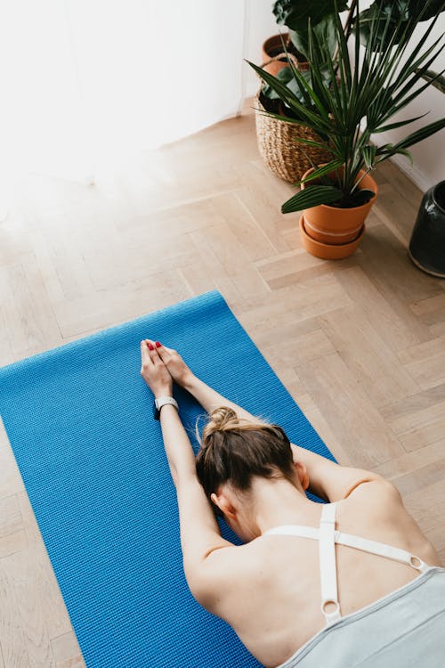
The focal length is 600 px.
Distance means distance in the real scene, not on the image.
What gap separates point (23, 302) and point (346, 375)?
122cm

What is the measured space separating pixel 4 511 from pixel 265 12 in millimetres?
2332

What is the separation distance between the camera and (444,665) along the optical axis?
114cm

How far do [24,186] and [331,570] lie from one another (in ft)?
7.02

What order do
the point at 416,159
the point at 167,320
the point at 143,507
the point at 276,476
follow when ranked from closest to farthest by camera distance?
the point at 276,476 < the point at 143,507 < the point at 167,320 < the point at 416,159

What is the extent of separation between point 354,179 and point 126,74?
3.54 feet

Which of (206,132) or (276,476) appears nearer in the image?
(276,476)

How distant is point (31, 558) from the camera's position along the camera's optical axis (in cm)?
170

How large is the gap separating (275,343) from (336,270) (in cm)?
45

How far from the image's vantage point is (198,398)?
193 cm

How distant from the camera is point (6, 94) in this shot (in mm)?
2320

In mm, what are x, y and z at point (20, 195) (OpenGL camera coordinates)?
(-883, 603, -2619)

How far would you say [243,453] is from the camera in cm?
138

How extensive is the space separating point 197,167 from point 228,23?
0.62m

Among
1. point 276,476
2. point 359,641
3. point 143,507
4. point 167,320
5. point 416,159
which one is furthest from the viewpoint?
point 416,159

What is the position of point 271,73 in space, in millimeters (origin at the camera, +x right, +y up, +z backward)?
(216, 1139, -2629)

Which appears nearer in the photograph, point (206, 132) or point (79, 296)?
point (79, 296)

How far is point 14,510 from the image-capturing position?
1786 mm

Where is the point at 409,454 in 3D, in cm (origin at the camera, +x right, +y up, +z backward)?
(60, -38, -191)

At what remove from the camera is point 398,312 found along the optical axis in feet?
7.42

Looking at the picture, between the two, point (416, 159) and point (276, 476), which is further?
point (416, 159)

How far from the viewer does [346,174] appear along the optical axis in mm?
2131

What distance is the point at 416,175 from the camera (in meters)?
2.66
